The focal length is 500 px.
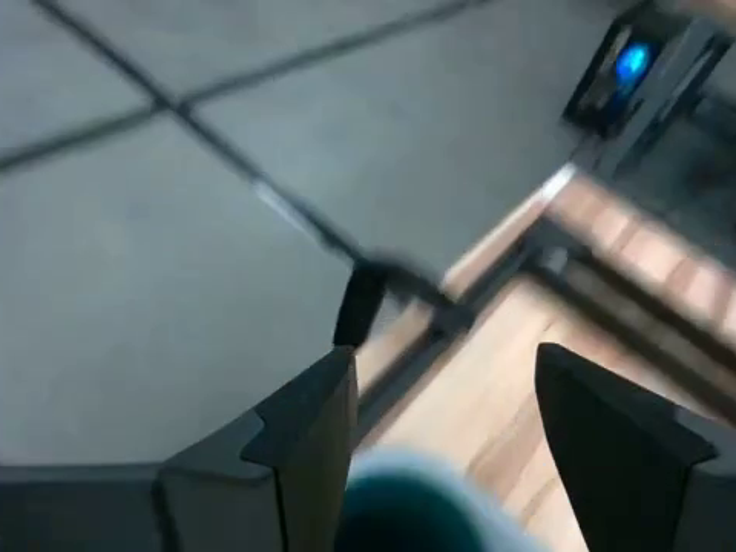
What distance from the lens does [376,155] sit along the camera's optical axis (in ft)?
6.012

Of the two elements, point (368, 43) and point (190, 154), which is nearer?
point (190, 154)

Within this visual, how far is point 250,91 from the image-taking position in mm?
1943

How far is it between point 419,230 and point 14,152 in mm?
1230

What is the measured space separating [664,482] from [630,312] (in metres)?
0.437

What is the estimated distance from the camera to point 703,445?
0.194ft

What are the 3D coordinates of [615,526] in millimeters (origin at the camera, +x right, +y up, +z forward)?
(38, -38, 72)

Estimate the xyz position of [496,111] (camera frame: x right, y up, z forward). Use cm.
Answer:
(57.9, 74.4, 221.1)

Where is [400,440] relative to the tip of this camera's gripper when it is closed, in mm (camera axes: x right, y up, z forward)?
(5, -92, 227)

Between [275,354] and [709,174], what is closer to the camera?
[275,354]

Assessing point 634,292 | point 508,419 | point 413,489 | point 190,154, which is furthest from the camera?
point 190,154

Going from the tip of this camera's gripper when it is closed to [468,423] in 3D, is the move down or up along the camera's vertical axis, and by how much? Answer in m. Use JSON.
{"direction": "down", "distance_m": 0.087}

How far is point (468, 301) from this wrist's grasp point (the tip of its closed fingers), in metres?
0.300

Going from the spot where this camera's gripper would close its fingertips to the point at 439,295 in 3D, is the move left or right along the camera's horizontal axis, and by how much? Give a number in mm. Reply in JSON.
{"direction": "right", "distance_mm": 37}

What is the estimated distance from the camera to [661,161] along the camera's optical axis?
82.54 inches

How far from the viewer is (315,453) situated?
0.238 feet

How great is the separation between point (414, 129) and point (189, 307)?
3.850 ft

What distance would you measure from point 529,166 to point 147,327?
4.984ft

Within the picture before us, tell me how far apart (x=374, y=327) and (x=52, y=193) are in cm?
136.6

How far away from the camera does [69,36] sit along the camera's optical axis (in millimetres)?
1967

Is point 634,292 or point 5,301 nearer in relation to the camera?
point 634,292

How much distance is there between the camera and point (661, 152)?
214.6 cm

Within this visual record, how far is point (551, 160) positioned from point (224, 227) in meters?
1.359

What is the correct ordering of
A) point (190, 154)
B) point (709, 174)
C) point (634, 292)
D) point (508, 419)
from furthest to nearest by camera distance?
1. point (709, 174)
2. point (190, 154)
3. point (634, 292)
4. point (508, 419)

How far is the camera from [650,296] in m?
0.461

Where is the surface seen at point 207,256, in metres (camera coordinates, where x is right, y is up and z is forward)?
(-0.432, 0.052, 1.378)

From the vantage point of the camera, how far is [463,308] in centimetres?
37.2
